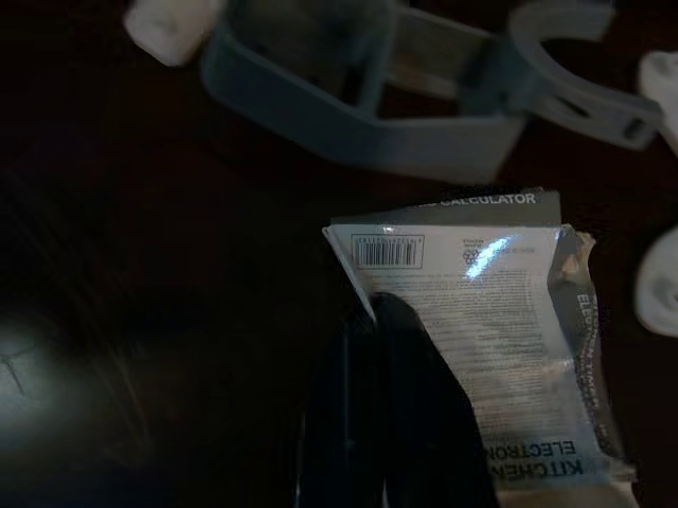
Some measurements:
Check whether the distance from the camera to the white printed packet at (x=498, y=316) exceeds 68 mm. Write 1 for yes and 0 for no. 1
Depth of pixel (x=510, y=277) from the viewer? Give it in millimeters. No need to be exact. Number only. 122
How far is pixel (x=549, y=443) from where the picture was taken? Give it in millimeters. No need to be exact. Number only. 114
